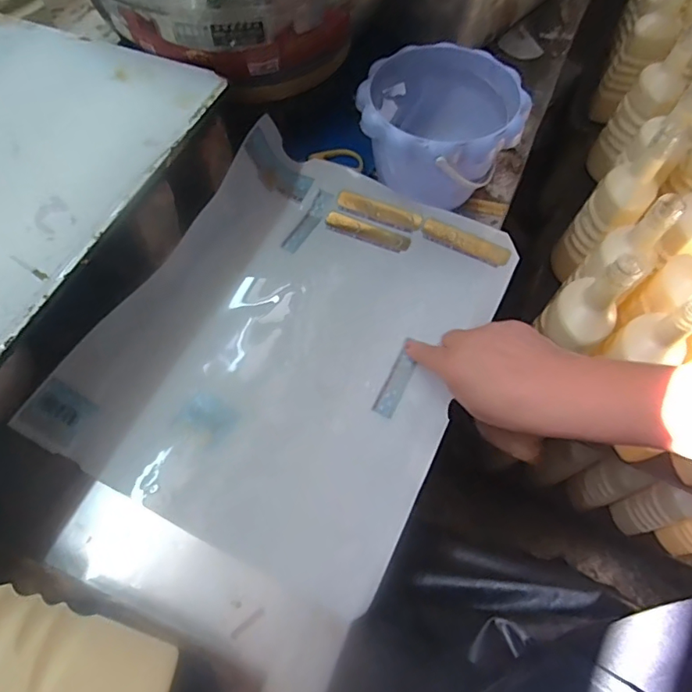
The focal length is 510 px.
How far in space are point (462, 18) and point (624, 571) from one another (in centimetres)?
102.3

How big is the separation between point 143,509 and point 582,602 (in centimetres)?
34.5

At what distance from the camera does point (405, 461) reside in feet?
1.40

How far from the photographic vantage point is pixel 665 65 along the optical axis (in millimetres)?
772

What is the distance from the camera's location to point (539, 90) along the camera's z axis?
0.65 metres

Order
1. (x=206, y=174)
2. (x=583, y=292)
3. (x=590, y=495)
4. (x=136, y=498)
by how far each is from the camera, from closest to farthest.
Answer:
1. (x=136, y=498)
2. (x=206, y=174)
3. (x=583, y=292)
4. (x=590, y=495)

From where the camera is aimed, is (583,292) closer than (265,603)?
No

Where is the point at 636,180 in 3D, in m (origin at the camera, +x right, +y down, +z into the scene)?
(0.369, -0.211, 0.664)

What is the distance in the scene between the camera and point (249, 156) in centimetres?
53.2

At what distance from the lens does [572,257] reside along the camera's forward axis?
772 millimetres

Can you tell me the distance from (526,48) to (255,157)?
42.0 centimetres

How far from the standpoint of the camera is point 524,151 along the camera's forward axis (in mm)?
608

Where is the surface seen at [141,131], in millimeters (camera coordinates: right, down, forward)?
(-173, -181, 426)

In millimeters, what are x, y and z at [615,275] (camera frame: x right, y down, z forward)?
(271, -70, 521)

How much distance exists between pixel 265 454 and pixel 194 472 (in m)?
0.06

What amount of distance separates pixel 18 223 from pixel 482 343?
36.8cm

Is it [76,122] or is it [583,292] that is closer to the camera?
[76,122]

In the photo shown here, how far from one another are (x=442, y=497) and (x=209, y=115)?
0.66 m

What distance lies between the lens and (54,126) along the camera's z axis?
429 mm

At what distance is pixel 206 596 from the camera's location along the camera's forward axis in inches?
14.81

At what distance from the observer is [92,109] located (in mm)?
439

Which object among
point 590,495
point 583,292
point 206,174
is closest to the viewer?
point 206,174

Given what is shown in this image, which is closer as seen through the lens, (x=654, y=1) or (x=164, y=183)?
(x=164, y=183)
